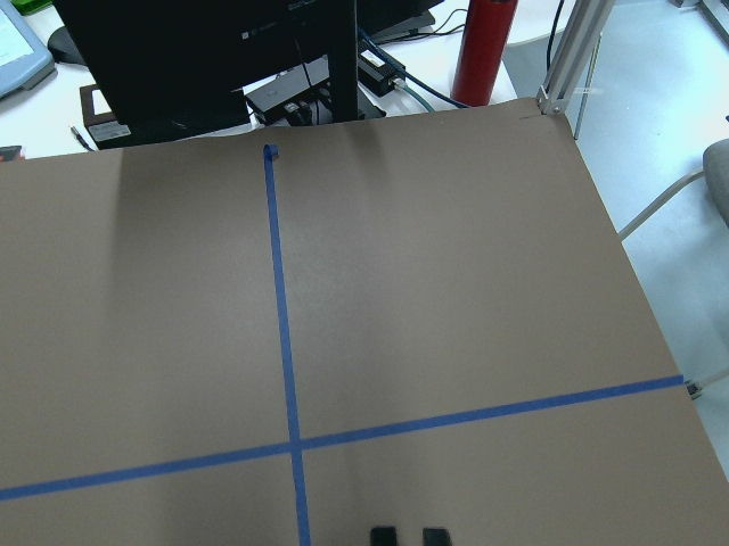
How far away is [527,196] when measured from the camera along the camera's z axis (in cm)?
63.9

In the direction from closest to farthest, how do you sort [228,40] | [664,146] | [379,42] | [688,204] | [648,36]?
1. [228,40]
2. [379,42]
3. [688,204]
4. [664,146]
5. [648,36]

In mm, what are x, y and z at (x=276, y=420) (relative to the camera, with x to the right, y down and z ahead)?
(-87, 145, 513)

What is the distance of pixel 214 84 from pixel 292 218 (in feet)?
0.67

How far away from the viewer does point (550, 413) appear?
51.8cm

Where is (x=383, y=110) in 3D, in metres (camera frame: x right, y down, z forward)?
(0.027, -0.249, 0.815)

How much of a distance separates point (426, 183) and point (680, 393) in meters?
0.35

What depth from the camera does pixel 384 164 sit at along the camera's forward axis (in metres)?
0.66

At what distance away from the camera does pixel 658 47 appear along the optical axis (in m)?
2.04

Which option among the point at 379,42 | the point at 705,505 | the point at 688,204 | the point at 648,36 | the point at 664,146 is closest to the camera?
the point at 705,505

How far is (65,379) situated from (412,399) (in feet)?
1.15

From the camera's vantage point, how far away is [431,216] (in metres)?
0.62

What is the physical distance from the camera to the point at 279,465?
494mm

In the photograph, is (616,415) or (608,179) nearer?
(616,415)

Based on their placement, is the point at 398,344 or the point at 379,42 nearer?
the point at 398,344

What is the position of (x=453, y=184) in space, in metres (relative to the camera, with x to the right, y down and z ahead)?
(0.108, -0.106, 0.647)

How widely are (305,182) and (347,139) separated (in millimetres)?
86

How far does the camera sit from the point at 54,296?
22.52 inches

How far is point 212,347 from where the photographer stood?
0.55 metres

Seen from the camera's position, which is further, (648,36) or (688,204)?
(648,36)

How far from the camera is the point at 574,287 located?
58.2 centimetres

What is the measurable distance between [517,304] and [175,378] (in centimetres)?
36.6

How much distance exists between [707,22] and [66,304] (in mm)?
2520
